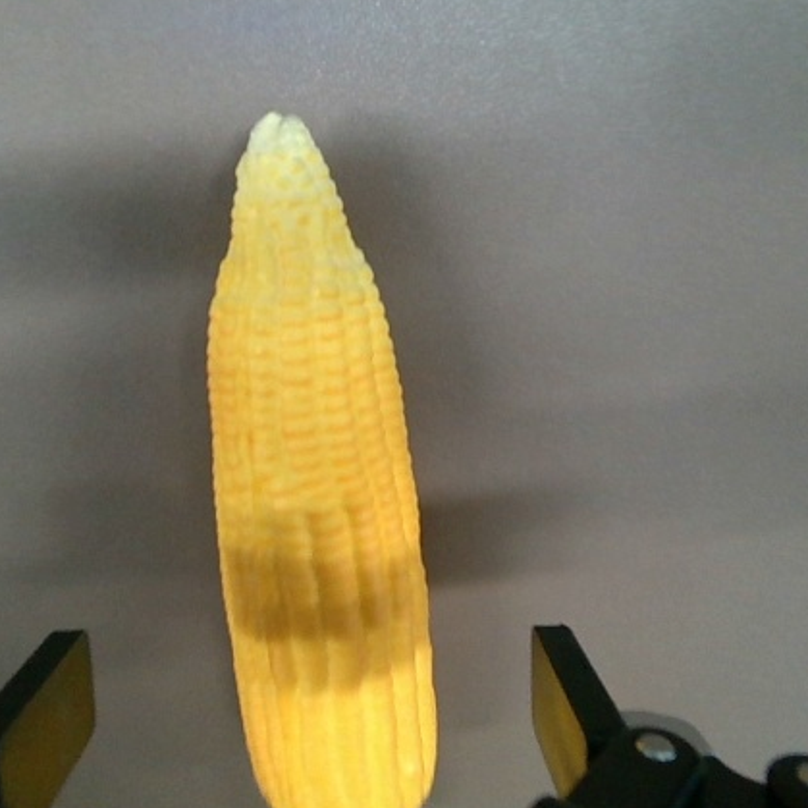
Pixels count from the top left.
**Question:** How far must the fingertips go to be at the corn at [313, 481] (centimetres)? Round it.
**Answer:** 4

